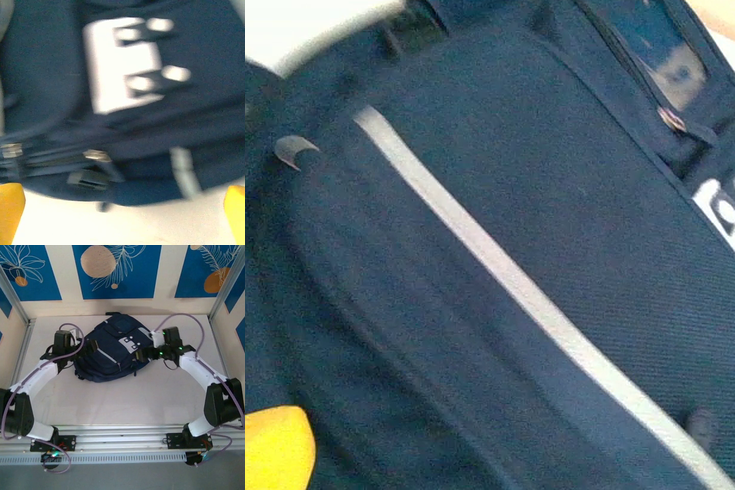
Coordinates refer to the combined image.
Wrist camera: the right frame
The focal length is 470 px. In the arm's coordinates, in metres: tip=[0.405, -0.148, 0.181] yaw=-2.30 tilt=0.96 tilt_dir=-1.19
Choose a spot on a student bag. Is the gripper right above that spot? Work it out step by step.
Student bag: at (552, 269)
Where the gripper would land: (407, 436)
Error right in the picture ≈ 0.048 m
Error up in the picture ≈ 0.065 m
Picture right, in the arm's axes = (cos(yaw), sin(yaw)) = (cos(-2.30), sin(-2.30)) = (-0.666, -0.746)
Picture up, in the arm's axes = (-sin(yaw), cos(yaw)) = (0.746, -0.666)
Move = error right × picture right + error up × picture up = 0.048 × (-0.666, -0.746) + 0.065 × (0.746, -0.666) = (0.017, -0.079) m
New position = tip + move = (0.405, -0.148) + (0.017, -0.079) = (0.422, -0.227) m
Distance to move = √(0.017² + (-0.079)²) = 0.081 m
Lined up (within 0.02 m)? 0.081 ≥ 0.02, so no
